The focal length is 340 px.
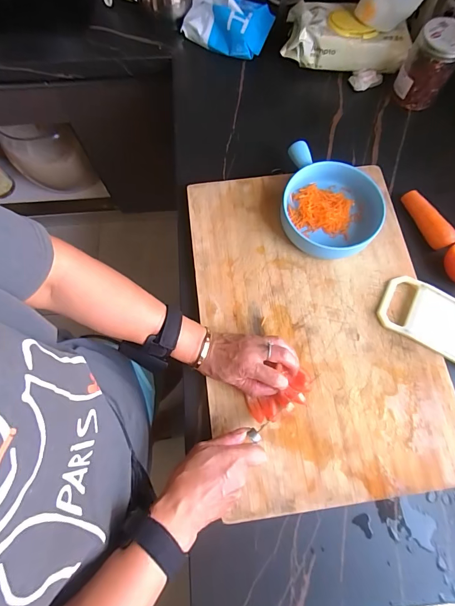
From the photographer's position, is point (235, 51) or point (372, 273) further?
point (235, 51)

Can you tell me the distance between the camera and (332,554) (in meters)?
0.444

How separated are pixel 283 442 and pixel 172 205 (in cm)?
90.1

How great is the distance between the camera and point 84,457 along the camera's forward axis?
0.322m

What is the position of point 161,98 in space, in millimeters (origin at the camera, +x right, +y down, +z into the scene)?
(-158, -487, 779)

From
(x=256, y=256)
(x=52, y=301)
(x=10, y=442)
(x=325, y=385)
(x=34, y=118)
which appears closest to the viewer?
(x=10, y=442)

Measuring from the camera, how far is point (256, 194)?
562 millimetres

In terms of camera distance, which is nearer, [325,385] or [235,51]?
[325,385]

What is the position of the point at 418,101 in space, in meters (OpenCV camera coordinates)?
(0.356, -0.378, 0.605)

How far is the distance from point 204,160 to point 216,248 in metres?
0.526

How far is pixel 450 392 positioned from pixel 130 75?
0.853 metres

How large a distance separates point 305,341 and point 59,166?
108.6cm

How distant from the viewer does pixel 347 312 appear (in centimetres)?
50.9

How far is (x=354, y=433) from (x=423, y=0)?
2.308 ft

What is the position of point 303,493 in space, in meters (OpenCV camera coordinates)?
(0.096, 0.239, 0.446)

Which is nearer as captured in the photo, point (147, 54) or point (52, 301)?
point (52, 301)

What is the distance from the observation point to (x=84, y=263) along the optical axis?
1.188ft

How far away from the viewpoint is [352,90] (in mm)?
639

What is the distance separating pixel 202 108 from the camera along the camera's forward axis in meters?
0.803

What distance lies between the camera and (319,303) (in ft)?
1.679

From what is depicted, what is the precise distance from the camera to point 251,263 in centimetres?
53.0

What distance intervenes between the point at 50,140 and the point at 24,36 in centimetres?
41.3

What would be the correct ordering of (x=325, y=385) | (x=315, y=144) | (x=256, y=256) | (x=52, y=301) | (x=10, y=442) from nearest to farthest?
(x=10, y=442) → (x=52, y=301) → (x=325, y=385) → (x=256, y=256) → (x=315, y=144)
